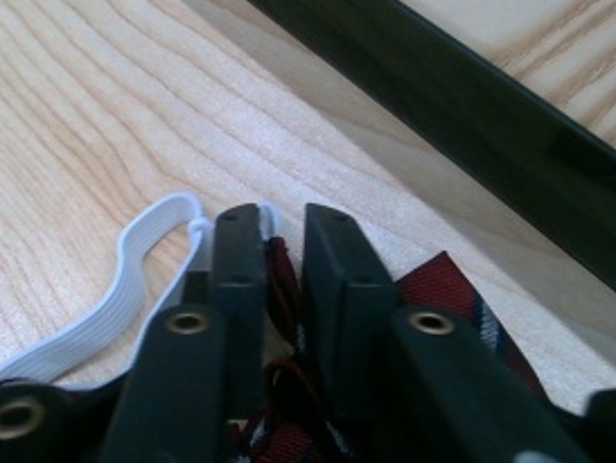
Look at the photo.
Q1. I need the actual distance from the surface at column 206, row 109 to the surface at column 150, row 312, not the on-screen one.
A1. 5.8 cm

Q2. Check which of the surface at column 396, row 123 and the surface at column 156, row 333 is farther from the camera.
A2. the surface at column 396, row 123

Q3. Taking 27 cm as the threshold, is the surface at column 213, row 159 beyond it from the camera?
A3. no

